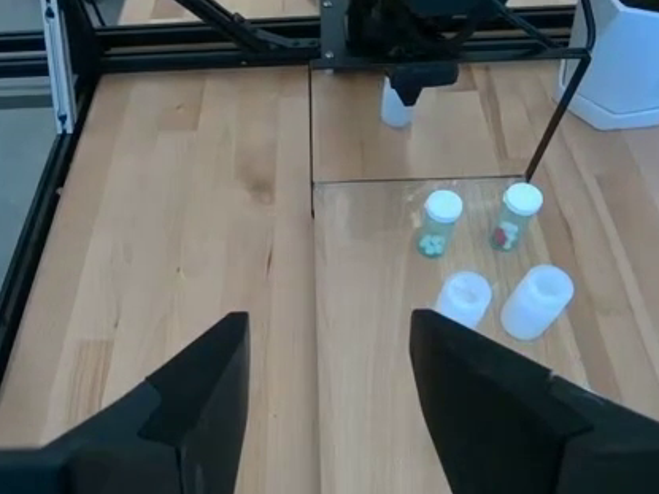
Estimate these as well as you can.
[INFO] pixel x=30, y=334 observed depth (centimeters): 45.5
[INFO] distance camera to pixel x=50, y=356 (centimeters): 44.3
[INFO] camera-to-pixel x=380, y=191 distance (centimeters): 48.6
